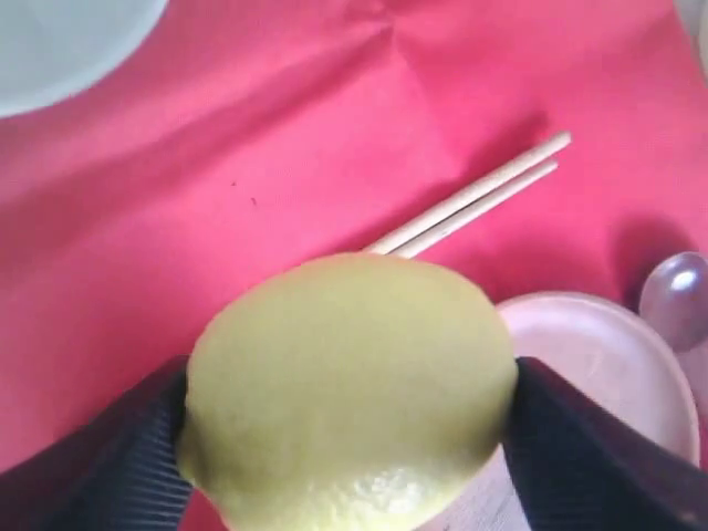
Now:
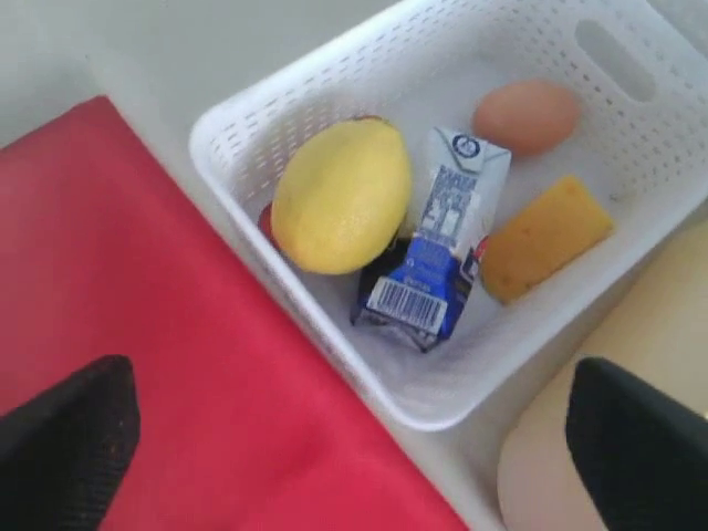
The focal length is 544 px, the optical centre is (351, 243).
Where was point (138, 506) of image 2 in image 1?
out of view
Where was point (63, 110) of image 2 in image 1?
out of view
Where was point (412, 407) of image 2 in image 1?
out of view
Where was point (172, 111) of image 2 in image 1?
out of view
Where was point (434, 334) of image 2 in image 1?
out of view
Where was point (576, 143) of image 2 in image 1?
out of view
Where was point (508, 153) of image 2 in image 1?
out of view
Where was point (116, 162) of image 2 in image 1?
out of view
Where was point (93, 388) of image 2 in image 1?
on the gripper
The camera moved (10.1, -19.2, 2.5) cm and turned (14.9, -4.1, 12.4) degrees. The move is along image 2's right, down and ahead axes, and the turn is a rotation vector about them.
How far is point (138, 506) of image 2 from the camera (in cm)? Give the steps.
Same point in image 1: out of view, so can't triangulate
Estimated depth ≈ 23.9 cm
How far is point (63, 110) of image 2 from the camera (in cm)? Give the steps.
Same point in image 1: out of view, so can't triangulate
Estimated depth ≈ 29.7 cm
